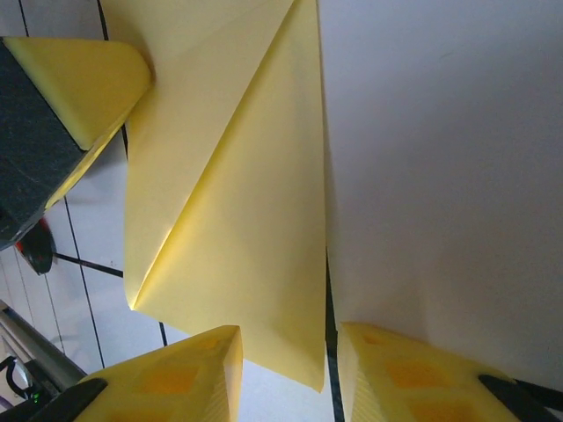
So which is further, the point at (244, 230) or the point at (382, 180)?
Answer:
the point at (244, 230)
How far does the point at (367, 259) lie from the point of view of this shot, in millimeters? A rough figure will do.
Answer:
approx. 85 millimeters
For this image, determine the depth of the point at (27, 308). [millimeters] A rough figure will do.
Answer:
approx. 387 millimeters
